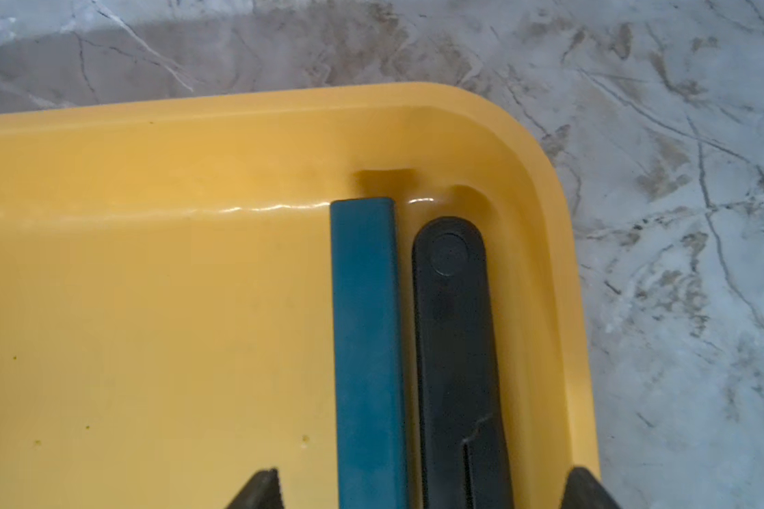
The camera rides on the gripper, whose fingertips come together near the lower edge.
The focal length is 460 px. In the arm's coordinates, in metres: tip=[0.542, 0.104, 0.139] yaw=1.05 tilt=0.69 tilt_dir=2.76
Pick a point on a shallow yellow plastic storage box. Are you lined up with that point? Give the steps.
Shallow yellow plastic storage box: pixel (56, 286)
Where the gripper would land if lowered straight down: (450, 425)
Gap right in the picture ≈ -0.198 m
Gap up in the picture ≈ 0.051 m
Picture right, in the arm's axes = (cos(yaw), sin(yaw)) = (cos(1.05), sin(1.05)) = (0.498, 0.867)
Picture up, in the arm's axes = (-sin(yaw), cos(yaw)) = (-0.867, 0.498)
Move = gap right × picture right + gap up × picture up = -0.198 × (0.498, 0.867) + 0.051 × (-0.867, 0.498) = (-0.143, -0.146) m
New position = tip + move = (0.542, 0.104) + (-0.143, -0.146) = (0.399, -0.042) m
Length of the move = √((-0.143)² + (-0.146)²) = 0.204 m
Lined up (within 0.02 m)? 0.204 ≥ 0.02, so no
